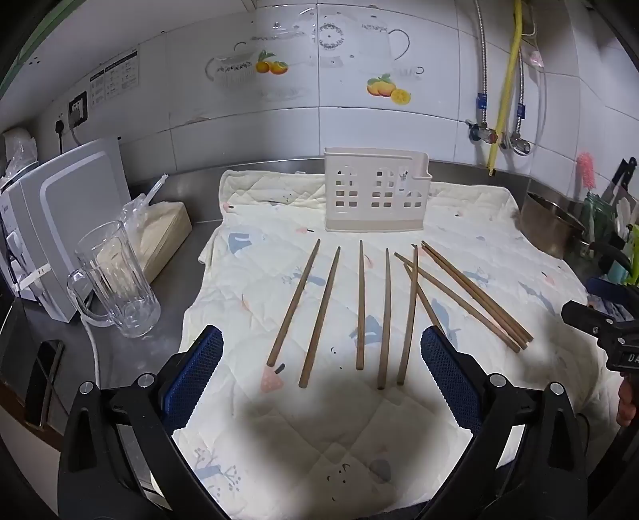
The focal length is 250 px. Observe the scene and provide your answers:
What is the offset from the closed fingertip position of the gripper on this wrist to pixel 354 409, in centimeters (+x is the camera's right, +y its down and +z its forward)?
(2.9, 9.6, 5.3)

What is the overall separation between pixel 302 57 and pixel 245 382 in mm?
542

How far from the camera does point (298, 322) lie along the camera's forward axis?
0.270m

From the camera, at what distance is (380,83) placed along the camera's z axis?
0.409 m

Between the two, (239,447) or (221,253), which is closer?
(239,447)

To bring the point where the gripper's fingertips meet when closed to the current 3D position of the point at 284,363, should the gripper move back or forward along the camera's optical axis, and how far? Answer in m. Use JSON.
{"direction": "forward", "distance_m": 0.094}

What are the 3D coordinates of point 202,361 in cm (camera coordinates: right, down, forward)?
(-4.8, 4.1, 8.4)

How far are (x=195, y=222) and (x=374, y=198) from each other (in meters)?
0.399

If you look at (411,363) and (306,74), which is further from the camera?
(306,74)

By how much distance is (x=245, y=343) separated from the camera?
243 millimetres

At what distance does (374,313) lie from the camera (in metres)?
0.279

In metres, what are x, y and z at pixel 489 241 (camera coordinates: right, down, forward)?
(0.339, -0.035, 0.416)

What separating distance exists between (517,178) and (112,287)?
0.917 m

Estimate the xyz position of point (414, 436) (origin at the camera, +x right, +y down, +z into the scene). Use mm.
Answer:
(78, 149, 156)

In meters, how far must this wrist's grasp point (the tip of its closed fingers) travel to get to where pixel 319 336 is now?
0.133

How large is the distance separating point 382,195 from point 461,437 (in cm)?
36.9

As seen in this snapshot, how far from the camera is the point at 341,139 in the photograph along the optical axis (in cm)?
47.8

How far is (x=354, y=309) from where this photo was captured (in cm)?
28.7

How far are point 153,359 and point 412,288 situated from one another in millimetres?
341

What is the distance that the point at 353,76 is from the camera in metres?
0.398

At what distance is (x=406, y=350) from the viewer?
0.769 ft

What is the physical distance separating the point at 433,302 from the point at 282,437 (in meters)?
0.235

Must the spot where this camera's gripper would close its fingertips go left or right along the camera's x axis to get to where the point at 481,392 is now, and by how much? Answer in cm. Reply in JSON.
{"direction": "right", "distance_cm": 5.0}

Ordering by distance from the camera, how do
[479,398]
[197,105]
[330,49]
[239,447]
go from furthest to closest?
[197,105]
[330,49]
[239,447]
[479,398]

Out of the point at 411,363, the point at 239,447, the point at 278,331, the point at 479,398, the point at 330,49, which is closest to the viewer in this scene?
the point at 479,398

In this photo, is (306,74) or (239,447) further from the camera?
(306,74)

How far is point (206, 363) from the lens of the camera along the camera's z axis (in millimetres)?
87
